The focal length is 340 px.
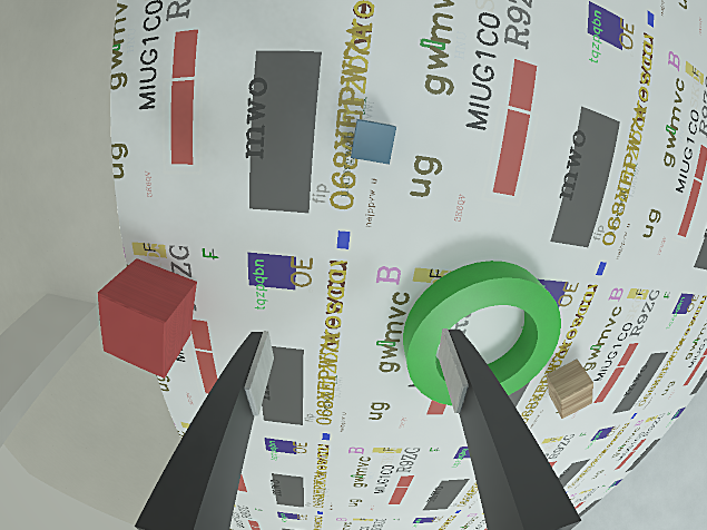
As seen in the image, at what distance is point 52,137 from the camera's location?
0.934 m

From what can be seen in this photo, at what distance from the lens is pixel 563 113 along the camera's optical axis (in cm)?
16.8

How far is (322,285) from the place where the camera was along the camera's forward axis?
0.726 ft

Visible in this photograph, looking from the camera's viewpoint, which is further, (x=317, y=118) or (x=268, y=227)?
(x=268, y=227)

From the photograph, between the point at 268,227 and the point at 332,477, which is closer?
the point at 268,227

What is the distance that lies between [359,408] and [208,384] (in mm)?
132

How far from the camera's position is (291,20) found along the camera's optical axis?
15.0cm

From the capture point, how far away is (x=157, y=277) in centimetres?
20.5

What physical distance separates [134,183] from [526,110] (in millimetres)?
251

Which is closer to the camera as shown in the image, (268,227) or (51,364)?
(268,227)

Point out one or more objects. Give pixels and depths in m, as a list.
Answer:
- block (146,315): 0.173 m
- cube (373,141): 0.163 m

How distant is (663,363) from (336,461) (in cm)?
39.1

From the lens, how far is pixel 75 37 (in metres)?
0.768

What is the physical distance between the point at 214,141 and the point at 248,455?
0.310 metres

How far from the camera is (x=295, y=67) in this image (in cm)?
16.2

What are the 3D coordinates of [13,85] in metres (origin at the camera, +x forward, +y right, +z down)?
(0.803, -1.494, -0.792)

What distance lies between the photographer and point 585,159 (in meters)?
0.180

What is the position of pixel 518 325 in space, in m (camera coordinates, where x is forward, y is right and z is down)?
(0.237, 0.126, 0.046)
